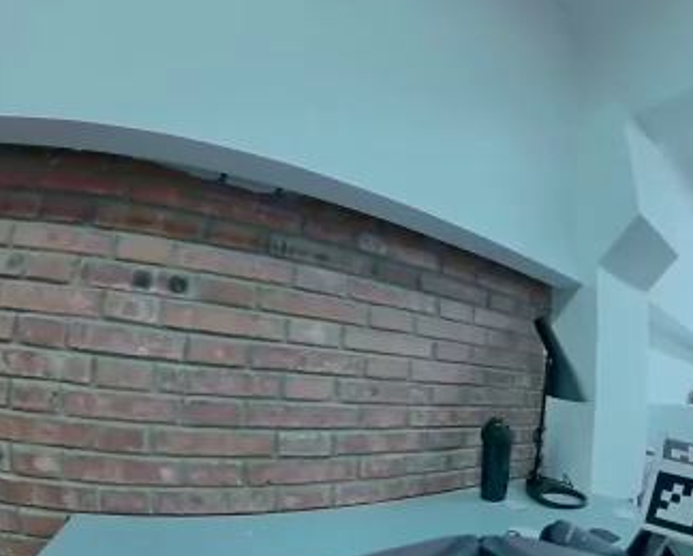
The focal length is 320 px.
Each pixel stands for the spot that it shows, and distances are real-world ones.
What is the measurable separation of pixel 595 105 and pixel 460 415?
1.30 meters

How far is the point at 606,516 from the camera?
41.5cm

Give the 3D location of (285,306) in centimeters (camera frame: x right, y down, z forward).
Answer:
(-12.8, 5.8, 71.7)

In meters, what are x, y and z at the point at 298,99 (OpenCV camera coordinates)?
(-0.113, -0.364, 0.692)

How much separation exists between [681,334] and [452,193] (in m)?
1.80

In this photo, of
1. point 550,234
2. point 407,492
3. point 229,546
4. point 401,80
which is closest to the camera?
point 229,546

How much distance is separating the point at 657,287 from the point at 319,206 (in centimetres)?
151.6

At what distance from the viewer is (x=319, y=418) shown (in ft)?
2.20

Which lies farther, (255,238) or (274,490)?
(255,238)

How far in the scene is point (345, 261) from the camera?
782 mm

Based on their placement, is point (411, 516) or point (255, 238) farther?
point (255, 238)

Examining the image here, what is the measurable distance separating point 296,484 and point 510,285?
2.693ft

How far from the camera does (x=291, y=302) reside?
72.4 centimetres

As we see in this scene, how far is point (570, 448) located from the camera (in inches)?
28.85

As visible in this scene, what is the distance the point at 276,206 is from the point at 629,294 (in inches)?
45.77

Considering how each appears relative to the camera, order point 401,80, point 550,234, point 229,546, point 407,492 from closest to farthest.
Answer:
point 229,546 < point 407,492 < point 401,80 < point 550,234

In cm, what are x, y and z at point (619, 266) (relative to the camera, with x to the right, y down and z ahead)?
(88.7, -9.8, 84.8)

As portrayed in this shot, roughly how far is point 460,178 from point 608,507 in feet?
3.00

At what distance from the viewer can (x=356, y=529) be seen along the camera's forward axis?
50.9 centimetres

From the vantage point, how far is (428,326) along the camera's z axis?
2.645 ft

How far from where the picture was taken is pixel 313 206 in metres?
0.79

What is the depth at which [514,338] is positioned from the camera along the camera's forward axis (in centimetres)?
88.8

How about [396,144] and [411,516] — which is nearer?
[411,516]
